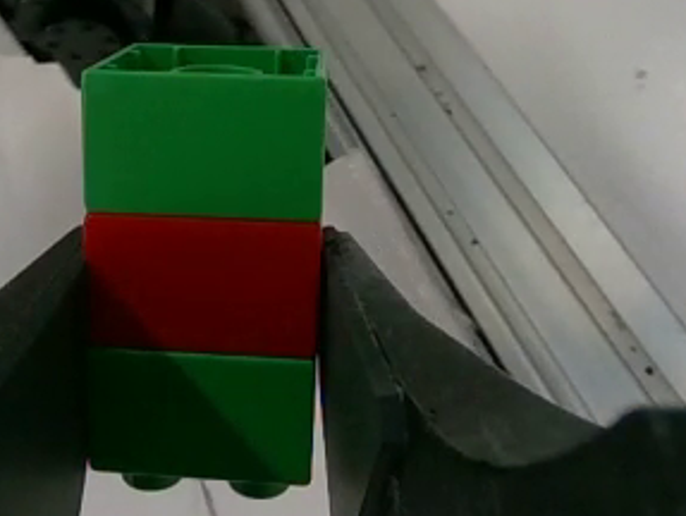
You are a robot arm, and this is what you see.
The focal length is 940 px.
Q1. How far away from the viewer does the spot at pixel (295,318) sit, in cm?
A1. 12.6 cm.

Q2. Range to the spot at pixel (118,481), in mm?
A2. 482 mm.

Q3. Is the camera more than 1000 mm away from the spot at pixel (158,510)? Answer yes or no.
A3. No.

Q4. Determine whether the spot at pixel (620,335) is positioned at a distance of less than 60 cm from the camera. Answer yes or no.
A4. Yes.

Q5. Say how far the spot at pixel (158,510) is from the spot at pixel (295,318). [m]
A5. 0.362 m.

